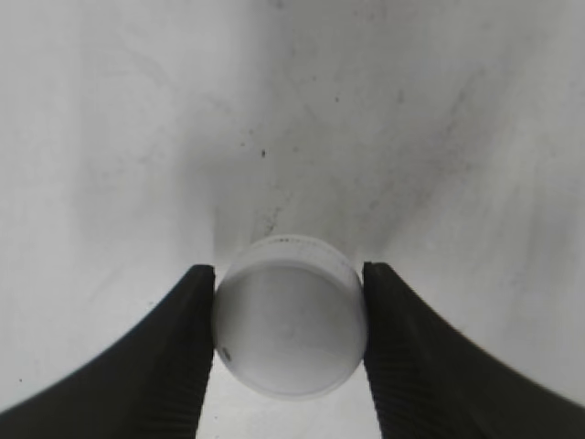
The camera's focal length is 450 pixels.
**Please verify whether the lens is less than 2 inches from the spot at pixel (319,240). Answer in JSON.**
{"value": false}

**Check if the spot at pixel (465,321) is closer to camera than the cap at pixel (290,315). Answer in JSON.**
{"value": false}

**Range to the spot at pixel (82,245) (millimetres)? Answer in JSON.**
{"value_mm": 136}

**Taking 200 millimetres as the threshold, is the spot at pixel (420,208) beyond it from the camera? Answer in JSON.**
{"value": false}

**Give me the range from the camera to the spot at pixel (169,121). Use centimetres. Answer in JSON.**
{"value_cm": 12.4}

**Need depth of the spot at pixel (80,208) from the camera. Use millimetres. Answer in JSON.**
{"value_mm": 133}

